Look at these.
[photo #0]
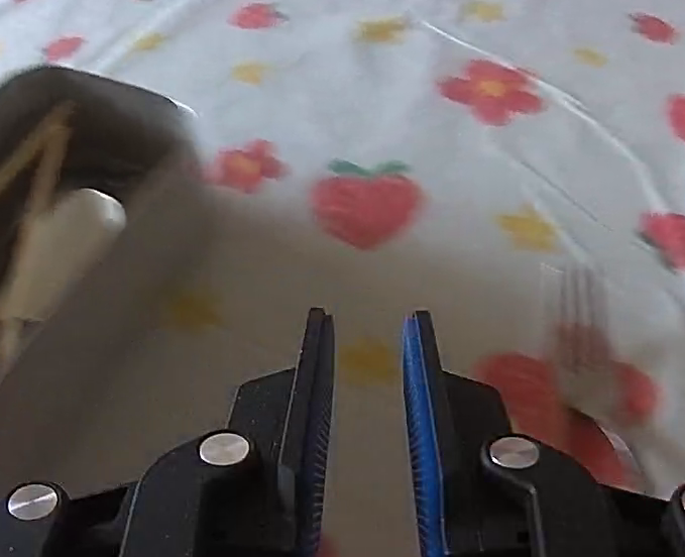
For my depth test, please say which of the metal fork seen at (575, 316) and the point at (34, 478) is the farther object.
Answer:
metal fork seen at (575, 316)
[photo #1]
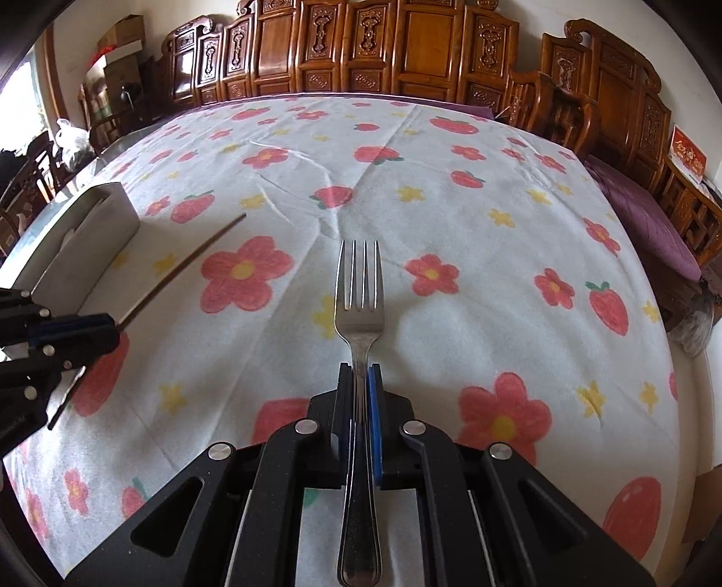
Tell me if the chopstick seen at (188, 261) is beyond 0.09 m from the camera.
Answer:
yep
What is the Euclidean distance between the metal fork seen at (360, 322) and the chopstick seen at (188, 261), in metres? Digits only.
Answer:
0.142
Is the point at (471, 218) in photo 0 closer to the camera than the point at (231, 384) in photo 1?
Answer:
nope
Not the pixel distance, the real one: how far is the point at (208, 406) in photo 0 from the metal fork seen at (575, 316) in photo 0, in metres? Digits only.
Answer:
0.144
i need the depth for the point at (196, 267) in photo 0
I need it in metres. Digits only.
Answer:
0.259
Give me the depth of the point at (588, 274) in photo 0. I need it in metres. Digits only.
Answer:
0.246
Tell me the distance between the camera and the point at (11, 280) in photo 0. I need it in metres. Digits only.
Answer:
0.246
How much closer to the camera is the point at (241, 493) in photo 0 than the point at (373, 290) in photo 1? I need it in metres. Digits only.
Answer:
0.077
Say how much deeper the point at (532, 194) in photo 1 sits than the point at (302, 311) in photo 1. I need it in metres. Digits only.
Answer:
0.083
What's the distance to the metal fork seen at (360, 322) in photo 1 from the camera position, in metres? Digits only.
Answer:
0.143
